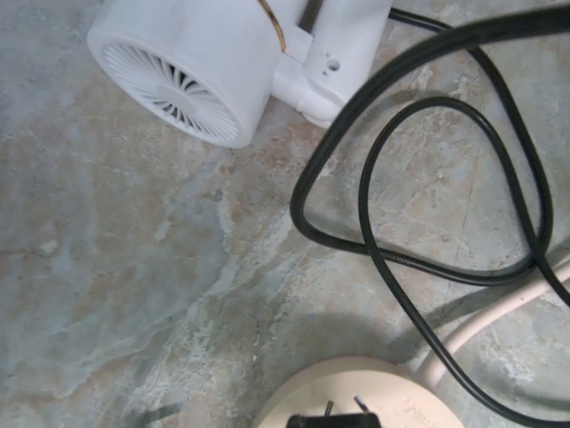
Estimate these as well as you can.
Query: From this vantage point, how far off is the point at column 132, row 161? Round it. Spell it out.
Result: eighteen centimetres
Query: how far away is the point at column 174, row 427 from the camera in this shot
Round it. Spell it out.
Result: fifteen centimetres
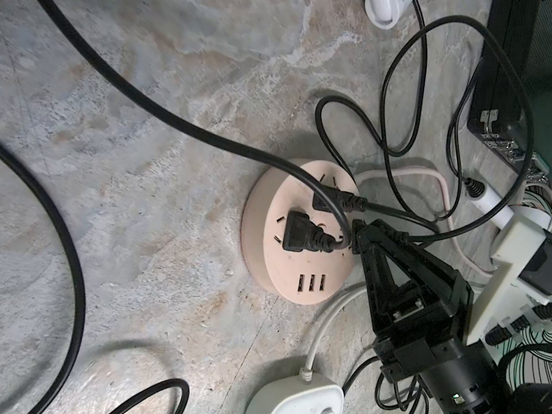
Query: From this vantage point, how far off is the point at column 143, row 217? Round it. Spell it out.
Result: twenty-three centimetres
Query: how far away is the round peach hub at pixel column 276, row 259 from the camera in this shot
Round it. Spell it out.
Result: twenty-five centimetres
